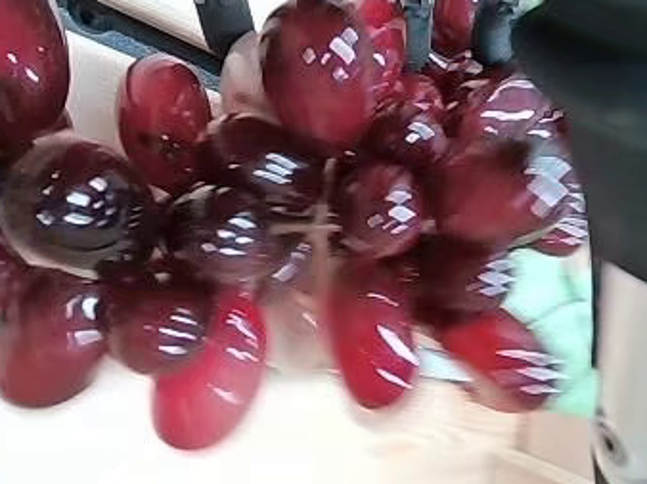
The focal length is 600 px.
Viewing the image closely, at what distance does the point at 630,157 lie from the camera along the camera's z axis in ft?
0.196

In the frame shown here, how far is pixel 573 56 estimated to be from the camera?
0.196 feet

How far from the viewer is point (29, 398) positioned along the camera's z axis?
0.112 meters

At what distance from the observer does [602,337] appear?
7.6 cm

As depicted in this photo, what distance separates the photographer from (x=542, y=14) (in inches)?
2.46

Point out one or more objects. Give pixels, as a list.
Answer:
- grapes [200, 234]

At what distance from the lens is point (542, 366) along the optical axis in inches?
4.68

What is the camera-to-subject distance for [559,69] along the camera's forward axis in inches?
2.41
